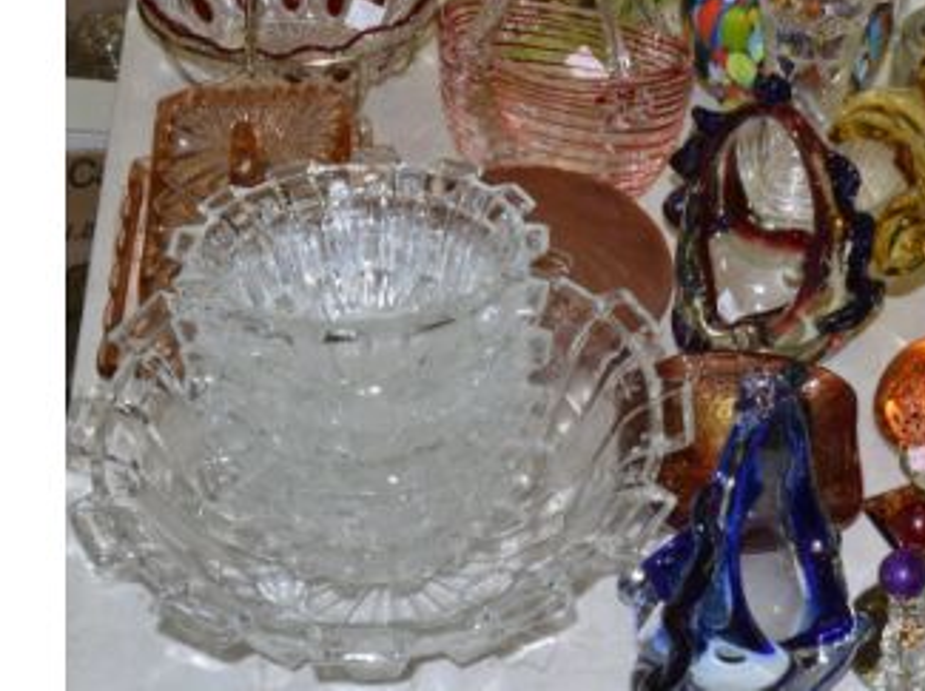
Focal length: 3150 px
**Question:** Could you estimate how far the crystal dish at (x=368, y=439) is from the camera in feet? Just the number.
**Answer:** 4.0

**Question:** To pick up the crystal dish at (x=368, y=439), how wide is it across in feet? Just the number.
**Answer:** 0.8

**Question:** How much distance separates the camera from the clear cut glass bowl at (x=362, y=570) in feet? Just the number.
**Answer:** 4.0

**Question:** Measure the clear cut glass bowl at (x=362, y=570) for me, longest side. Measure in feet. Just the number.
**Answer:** 0.8

